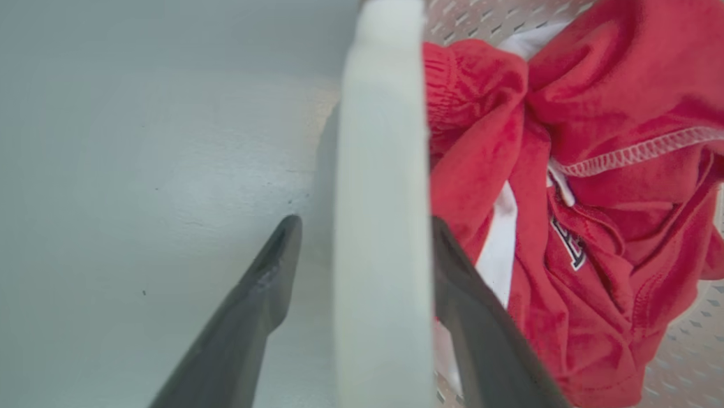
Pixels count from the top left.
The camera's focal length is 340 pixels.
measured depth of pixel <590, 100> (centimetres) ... 12.6
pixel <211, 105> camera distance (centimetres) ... 16.7
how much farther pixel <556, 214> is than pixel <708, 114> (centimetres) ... 4.1
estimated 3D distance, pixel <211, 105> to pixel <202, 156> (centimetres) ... 2.5
